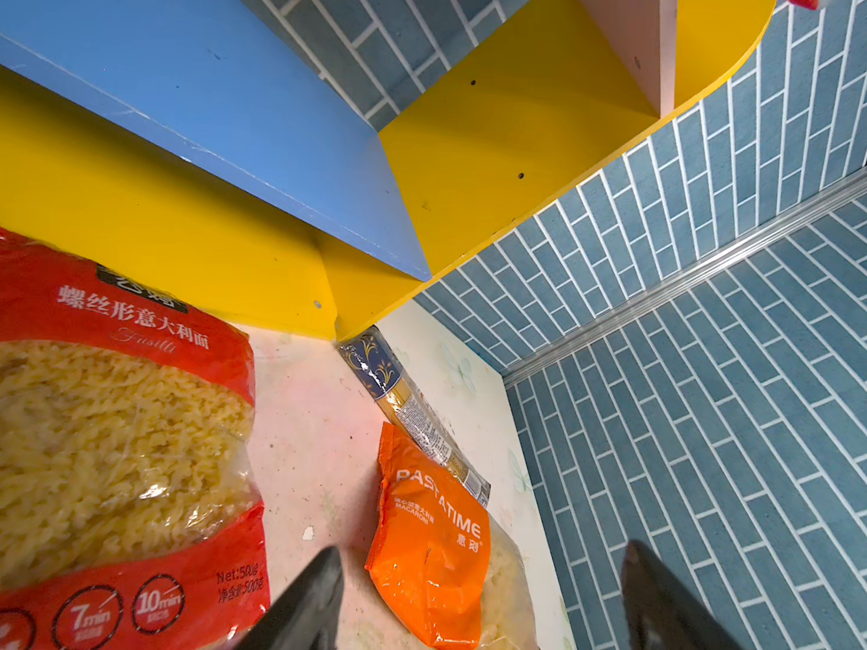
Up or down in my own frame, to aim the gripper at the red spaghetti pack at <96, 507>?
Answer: down
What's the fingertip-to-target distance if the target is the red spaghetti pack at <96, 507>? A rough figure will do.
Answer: 19 centimetres
